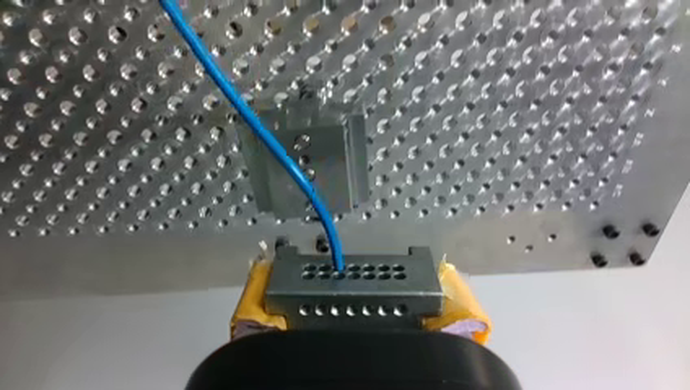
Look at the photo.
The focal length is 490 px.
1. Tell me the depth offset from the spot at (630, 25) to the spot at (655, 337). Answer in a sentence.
The spot at (655, 337) is farther by 16.4 centimeters.
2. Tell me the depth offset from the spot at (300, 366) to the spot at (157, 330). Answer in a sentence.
The spot at (157, 330) is farther by 32.6 centimeters.
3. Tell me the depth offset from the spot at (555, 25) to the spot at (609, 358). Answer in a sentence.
The spot at (609, 358) is farther by 16.2 centimeters.
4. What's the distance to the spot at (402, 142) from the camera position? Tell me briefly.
About 30.7 centimeters from the camera.
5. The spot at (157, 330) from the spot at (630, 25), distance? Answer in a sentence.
It's about 39.3 centimeters.
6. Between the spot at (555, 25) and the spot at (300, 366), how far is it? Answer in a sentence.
My estimate is 25.5 centimeters.
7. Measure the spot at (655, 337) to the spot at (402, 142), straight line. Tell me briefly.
~30.7 centimeters
